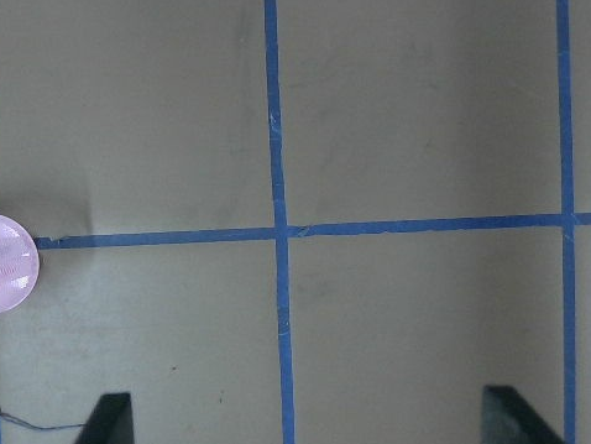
Check whether the distance from the camera to the surface at (408, 418) is below 30 cm.
1. Yes
2. No
Answer:
2. No
Check whether the distance from the camera to the surface at (440, 156) is below 67 cm.
1. No
2. Yes
Answer:
2. Yes
Check whether the distance from the camera to the surface at (41, 108) is below 90 cm.
1. Yes
2. No
Answer:
1. Yes
Check whether the distance from the camera to the surface at (152, 238) is below 110 cm.
1. Yes
2. No
Answer:
1. Yes
Check whether the distance from the camera to the surface at (411, 102) is below 19 cm.
1. No
2. Yes
Answer:
1. No
